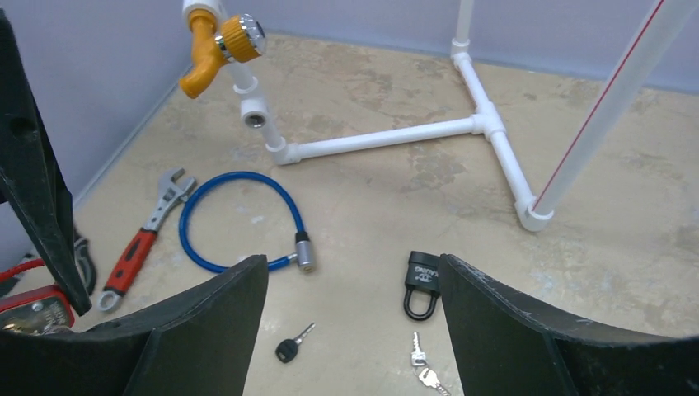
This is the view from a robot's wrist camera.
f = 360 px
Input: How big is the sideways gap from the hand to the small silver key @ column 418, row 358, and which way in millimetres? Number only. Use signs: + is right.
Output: +80
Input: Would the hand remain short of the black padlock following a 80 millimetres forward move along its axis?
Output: yes
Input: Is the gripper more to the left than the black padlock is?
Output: yes
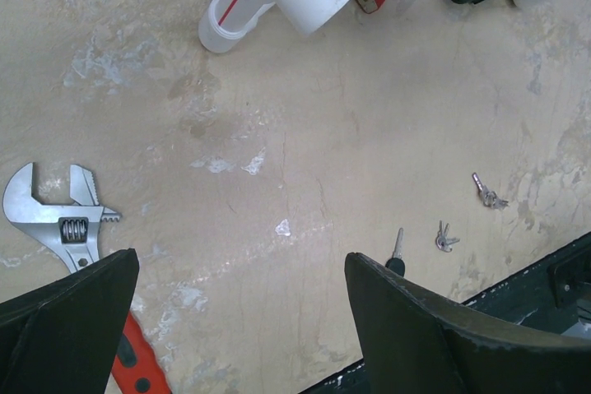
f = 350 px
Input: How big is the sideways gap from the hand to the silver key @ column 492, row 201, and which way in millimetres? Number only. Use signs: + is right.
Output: +317
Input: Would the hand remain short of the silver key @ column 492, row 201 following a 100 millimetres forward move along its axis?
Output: yes
